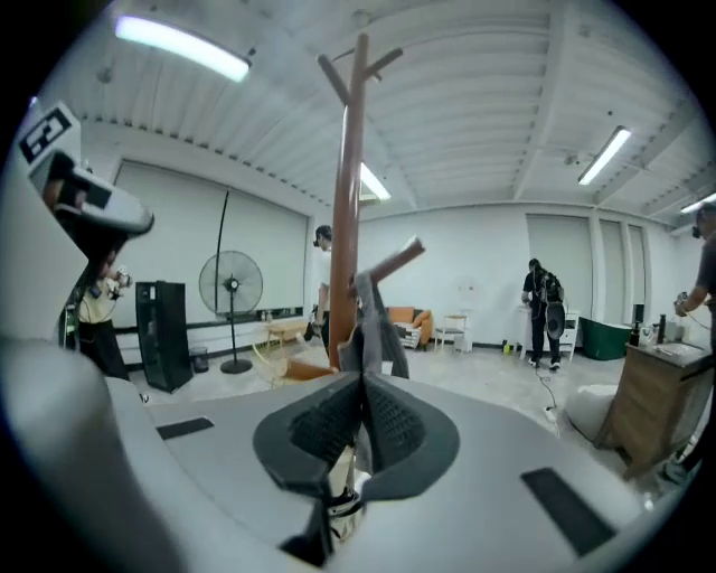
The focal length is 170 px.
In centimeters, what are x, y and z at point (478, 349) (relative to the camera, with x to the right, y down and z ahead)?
(246.5, 125.3, 306.2)

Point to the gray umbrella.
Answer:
(376, 323)

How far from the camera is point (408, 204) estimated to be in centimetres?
394.0

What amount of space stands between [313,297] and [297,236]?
161.6 cm

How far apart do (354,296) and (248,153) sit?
3.605m

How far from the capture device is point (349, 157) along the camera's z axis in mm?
183

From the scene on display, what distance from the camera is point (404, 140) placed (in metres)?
2.023

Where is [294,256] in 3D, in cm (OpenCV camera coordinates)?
(-167.1, -84.2, 409.1)

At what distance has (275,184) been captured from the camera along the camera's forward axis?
120.41 inches

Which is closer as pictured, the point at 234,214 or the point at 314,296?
the point at 234,214

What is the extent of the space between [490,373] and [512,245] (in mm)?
2665

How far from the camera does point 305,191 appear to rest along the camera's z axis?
3603mm

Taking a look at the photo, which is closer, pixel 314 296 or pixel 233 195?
pixel 233 195

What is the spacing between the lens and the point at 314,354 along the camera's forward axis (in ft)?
10.273

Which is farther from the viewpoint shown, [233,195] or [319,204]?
[319,204]

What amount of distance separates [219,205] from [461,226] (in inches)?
198.49

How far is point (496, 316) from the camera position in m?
3.031

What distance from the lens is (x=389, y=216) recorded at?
4457 millimetres
